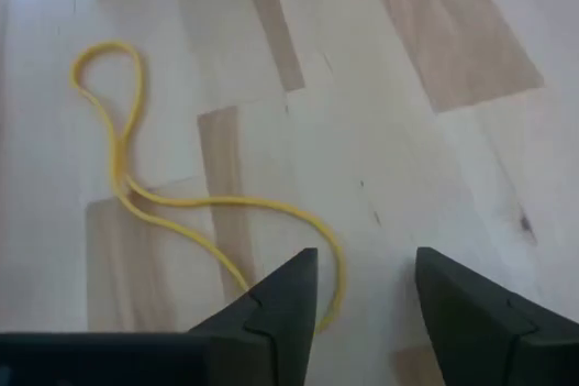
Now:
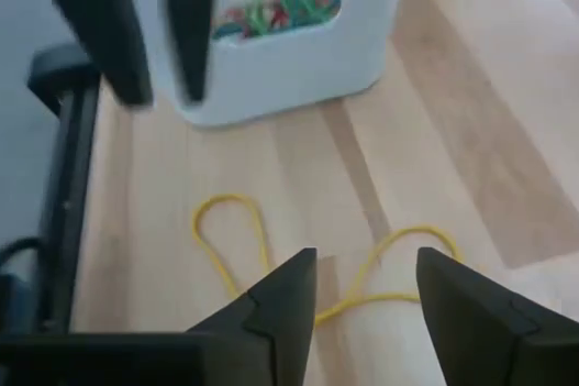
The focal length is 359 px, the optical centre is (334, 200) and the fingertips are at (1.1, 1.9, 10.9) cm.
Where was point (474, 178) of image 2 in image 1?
[408, 24]
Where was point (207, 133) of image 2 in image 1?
out of view
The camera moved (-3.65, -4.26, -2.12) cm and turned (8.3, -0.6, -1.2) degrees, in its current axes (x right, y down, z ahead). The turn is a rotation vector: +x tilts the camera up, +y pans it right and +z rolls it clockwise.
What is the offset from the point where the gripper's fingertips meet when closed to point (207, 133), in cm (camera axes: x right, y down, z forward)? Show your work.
Same point in image 1: out of view, so can't triangulate
Depth by eye ≈ 20.1 cm
Right of the camera = (x − centre x) × depth ÷ focal length = (207 − 334) × 20.1 ÷ 359 = -7.1 cm
Down from the camera = (y − centre y) × depth ÷ focal length = (133 − 200) × 20.1 ÷ 359 = -3.8 cm
From the fingertips = (right, down, depth) − fingertips = (-7.1, -3.8, 20.1) − (1.1, 1.9, 10.9) = (-8.2, -5.7, 9.2) cm
Would the fingertips close on that exact spot? no
